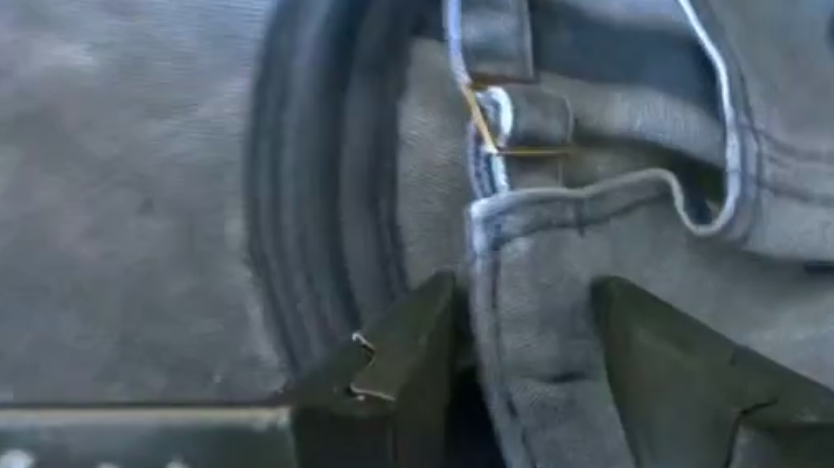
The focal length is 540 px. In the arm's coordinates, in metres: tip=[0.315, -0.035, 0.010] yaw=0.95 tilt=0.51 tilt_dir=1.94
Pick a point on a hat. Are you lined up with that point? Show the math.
Hat: pixel (528, 353)
Where the gripper would land: (541, 301)
Error right in the image ~ -0.006 m
Error up in the image ~ -0.008 m
Image right, in the arm's axes = (cos(yaw), sin(yaw)) = (cos(0.95), sin(0.95)) = (0.582, 0.813)
Image up, in the arm's axes = (-sin(yaw), cos(yaw)) = (-0.813, 0.582)
Move = error right * image right + error up * image up = -0.006 * (0.582, 0.813) + (-0.008) * (-0.813, 0.582) = (0.003, -0.010) m
Goal = tip + move = (0.315, -0.035) + (0.003, -0.010) = (0.318, -0.045) m
Distance to move = sqrt(0.003**2 + (-0.010)**2) = 0.010 m
Lined up (within 0.02 m)? 0.010 < 0.02, so yes
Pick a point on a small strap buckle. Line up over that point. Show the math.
Small strap buckle: pixel (518, 122)
Where the gripper would land: (541, 301)
Error right in the image ~ -0.008 m
Error up in the image ~ 0.035 m
Image right, in the arm's axes = (cos(yaw), sin(yaw)) = (cos(0.95), sin(0.95)) = (0.582, 0.813)
Image up, in the arm's axes = (-sin(yaw), cos(yaw)) = (-0.813, 0.582)
Move = error right * image right + error up * image up = -0.008 * (0.582, 0.813) + 0.035 * (-0.813, 0.582) = (-0.033, 0.014) m
Goal = tip + move = (0.315, -0.035) + (-0.033, 0.014) = (0.282, -0.021) m
Distance to move = sqrt((-0.033)**2 + 0.014**2) = 0.036 m
Lined up before the move (within 0.02 m)? 0.036 >= 0.02, so no
